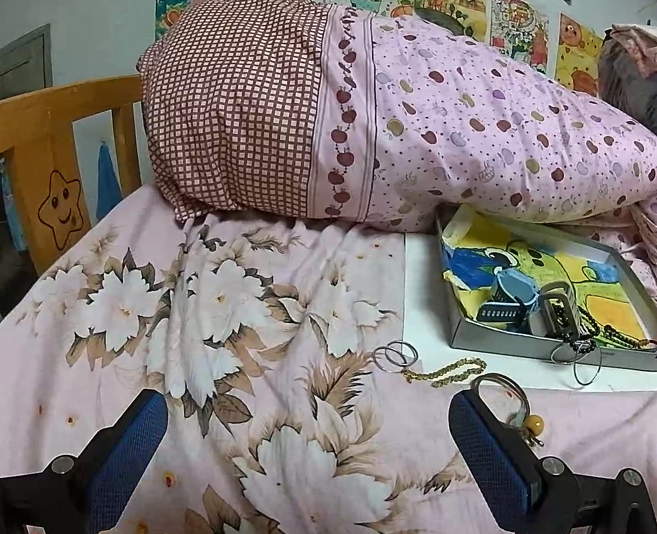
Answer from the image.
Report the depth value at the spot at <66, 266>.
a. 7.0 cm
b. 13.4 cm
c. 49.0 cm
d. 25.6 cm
d. 25.6 cm
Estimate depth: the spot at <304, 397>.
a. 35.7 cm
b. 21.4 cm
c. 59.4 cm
b. 21.4 cm
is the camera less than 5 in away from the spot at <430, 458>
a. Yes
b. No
b. No
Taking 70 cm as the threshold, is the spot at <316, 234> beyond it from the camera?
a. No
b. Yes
a. No
